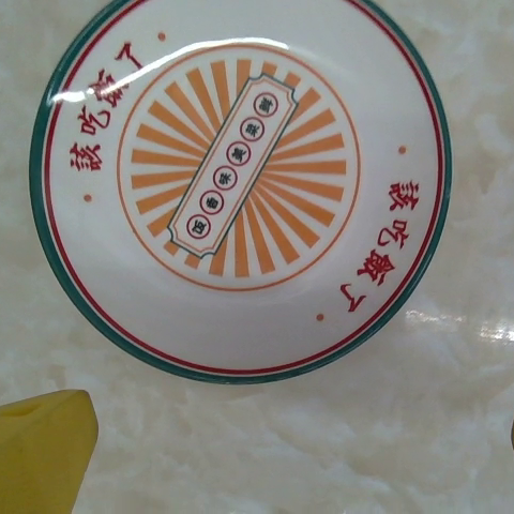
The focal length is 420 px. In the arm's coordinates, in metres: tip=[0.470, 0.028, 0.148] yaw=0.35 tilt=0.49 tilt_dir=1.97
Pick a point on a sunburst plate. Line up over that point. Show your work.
Sunburst plate: pixel (238, 182)
Spot straight below the gripper: (310, 337)
Offset right in the picture ≈ -0.037 m
Offset up in the picture ≈ 0.079 m
Picture right, in the arm's axes = (cos(yaw), sin(yaw)) = (cos(0.35), sin(0.35)) = (0.939, 0.343)
Picture up, in the arm's axes = (-sin(yaw), cos(yaw)) = (-0.343, 0.939)
Move = offset right · picture right + offset up · picture up = -0.037 · (0.939, 0.343) + 0.079 · (-0.343, 0.939) = (-0.062, 0.061) m
Target = tip + move = (0.470, 0.028) + (-0.062, 0.061) = (0.408, 0.089) m
Distance to move = √((-0.062)² + 0.061²) = 0.087 m
Lined up before moving (within 0.02 m)? 0.087 ≥ 0.02, so no
